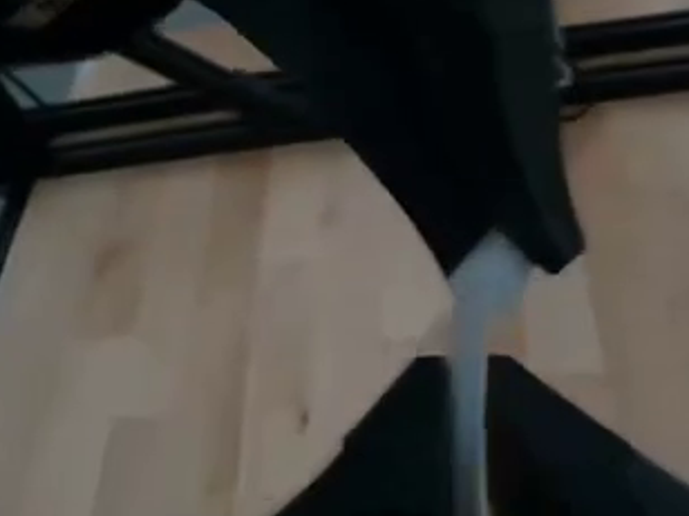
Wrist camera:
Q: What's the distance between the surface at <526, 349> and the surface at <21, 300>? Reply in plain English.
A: Looks like 35.7 centimetres.
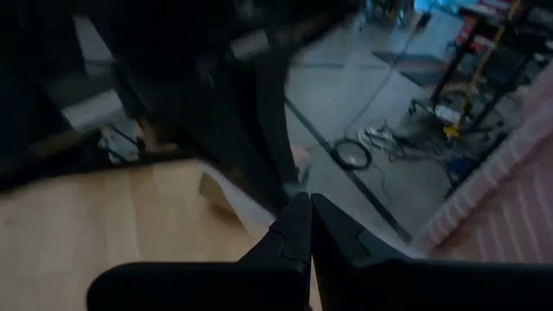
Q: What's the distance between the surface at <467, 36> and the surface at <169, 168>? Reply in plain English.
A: Looks like 292.3 centimetres.
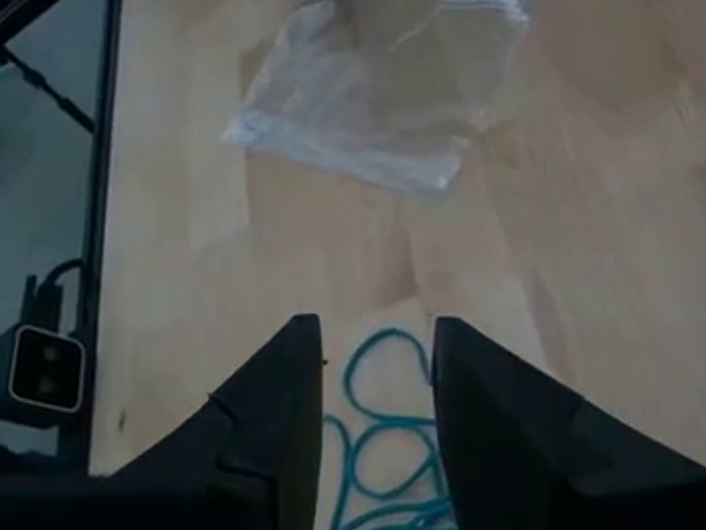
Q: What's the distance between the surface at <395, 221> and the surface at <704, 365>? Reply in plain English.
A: Looks like 13.8 centimetres.
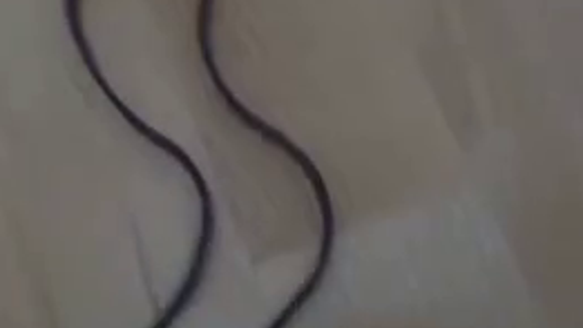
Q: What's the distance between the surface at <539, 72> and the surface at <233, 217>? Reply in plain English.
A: Looks like 6.1 centimetres.
